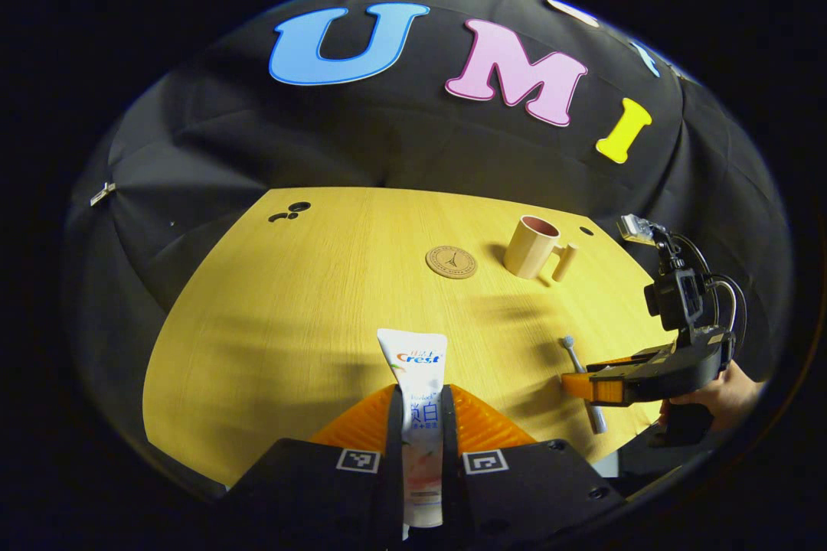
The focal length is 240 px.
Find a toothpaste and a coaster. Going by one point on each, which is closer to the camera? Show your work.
Toothpaste: at (413, 350), depth ≈ 14.4 cm
Coaster: at (451, 261), depth ≈ 42.9 cm
Depths: 14.4 < 42.9
Answer: toothpaste
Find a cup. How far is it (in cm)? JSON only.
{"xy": [533, 246], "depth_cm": 38.8}
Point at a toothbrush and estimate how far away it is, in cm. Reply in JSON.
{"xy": [600, 429], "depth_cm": 19.9}
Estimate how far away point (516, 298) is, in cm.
39.0
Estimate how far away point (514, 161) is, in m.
0.552
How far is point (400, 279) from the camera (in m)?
0.377
